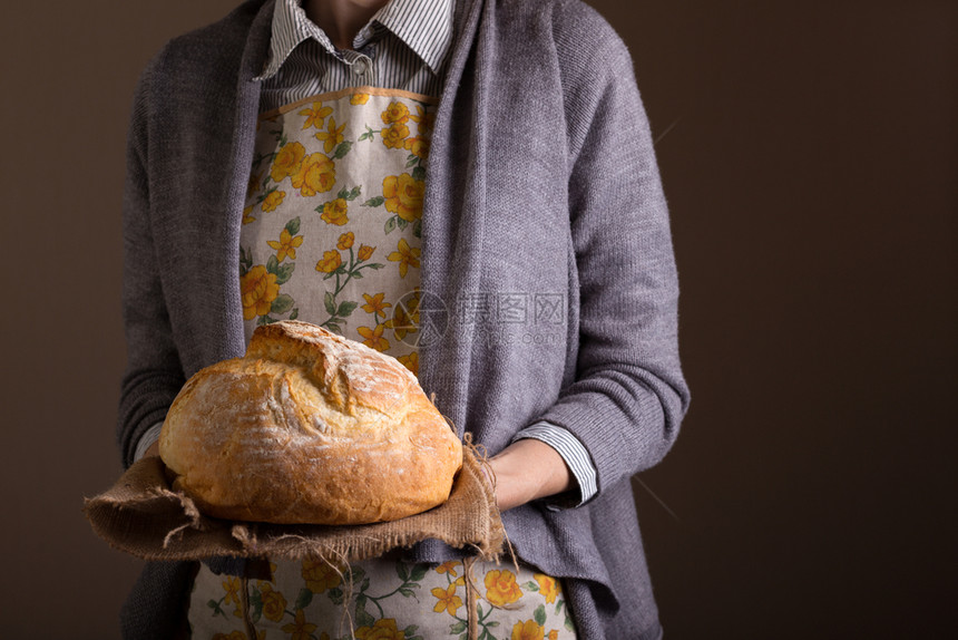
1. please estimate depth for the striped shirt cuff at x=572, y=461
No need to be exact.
Roughly 4 feet from the viewpoint.
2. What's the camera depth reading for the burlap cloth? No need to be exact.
Roughly 4 feet.
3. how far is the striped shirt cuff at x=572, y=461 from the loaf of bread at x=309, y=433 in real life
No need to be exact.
approx 1 foot
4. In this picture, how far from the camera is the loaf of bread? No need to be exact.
4 feet, roughly.
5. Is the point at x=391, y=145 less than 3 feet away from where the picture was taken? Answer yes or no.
No
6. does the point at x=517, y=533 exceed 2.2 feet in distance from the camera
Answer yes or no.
Yes
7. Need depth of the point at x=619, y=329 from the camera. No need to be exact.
It's 5 feet away.
